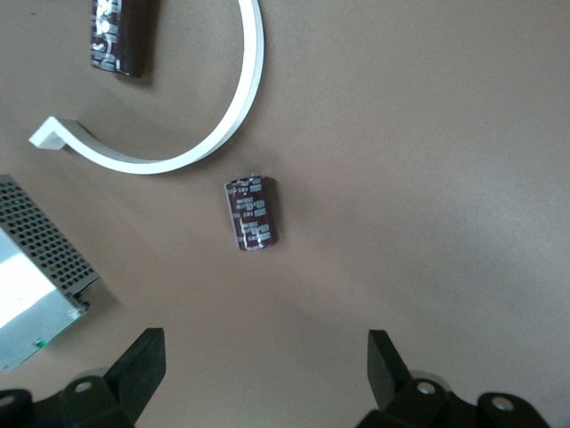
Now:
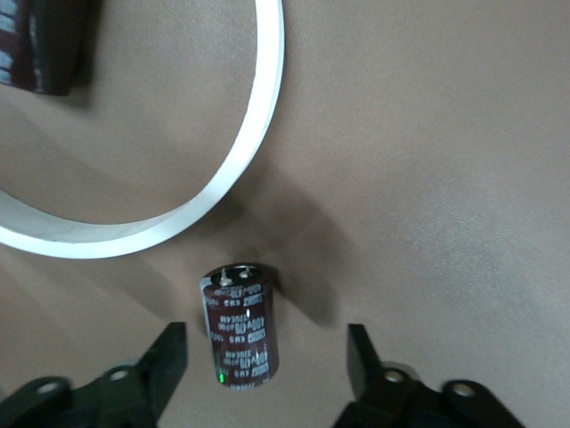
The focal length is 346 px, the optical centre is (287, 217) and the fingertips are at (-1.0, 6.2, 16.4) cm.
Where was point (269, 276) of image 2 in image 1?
[266, 179]
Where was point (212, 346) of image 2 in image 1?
[234, 224]
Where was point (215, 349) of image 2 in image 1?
[236, 225]
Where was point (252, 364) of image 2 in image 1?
[259, 231]
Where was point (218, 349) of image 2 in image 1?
[237, 223]
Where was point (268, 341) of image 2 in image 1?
[268, 218]
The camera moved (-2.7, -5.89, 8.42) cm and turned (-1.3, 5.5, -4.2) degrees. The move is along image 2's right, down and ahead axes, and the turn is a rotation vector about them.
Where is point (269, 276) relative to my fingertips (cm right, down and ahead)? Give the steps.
In image 1: (266, 179)
Lens distortion: small
Without the rotation = (266, 179) rotated by (1.3, -5.5, 4.2) degrees = (235, 168)
Parallax in y = 168 - 276 = -108 px
Pixels from centre = 168 - 217 = -49 px
Depth = (focal length * move down - pixels from centre * move ahead) / parallax = (346 * (-5.89) - (-49) * 8.42) / (-108) = (-2037.94 - (-412.58)) / (-108) = -1625.36 / (-108) = 15.0 cm
Right of the camera = (x - centre x) * depth / focal length = (269 - 287) * 15.0 / 346 = -0.8 cm
Down from the camera = (y - centre y) * depth / focal length = (276 - 217) * 15.0 / 346 = 2.6 cm
Offset = (right, down, depth) - fingertips = (-0.8, 2.6, 15.0) - (-1.0, 6.2, 16.4) = (0.2, -3.6, -1.4) cm
Would the fingertips close on that exact spot? no
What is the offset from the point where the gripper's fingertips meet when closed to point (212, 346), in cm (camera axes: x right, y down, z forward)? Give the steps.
In image 1: (234, 224)
Lens distortion: small
Without the rotation = (234, 224) rotated by (1.3, -5.5, 4.2) degrees = (199, 211)
Parallax in y = 211 - 346 = -135 px
Pixels from centre = 211 - 217 = -6 px
Depth = (focal length * move down - pixels from centre * move ahead) / parallax = (346 * (-5.89) - (-6) * 8.42) / (-135) = (-2037.94 - (-50.52)) / (-135) = -1987.42 / (-135) = 14.7 cm
Right of the camera = (x - centre x) * depth / focal length = (212 - 287) * 14.7 / 346 = -3.2 cm
Down from the camera = (y - centre y) * depth / focal length = (346 - 217) * 14.7 / 346 = 5.5 cm
Offset = (right, down, depth) - fingertips = (-3.2, 5.5, 14.7) - (-1.0, 6.2, 16.4) = (-2.2, -0.7, -1.7) cm
Would the fingertips close on that exact spot? maybe
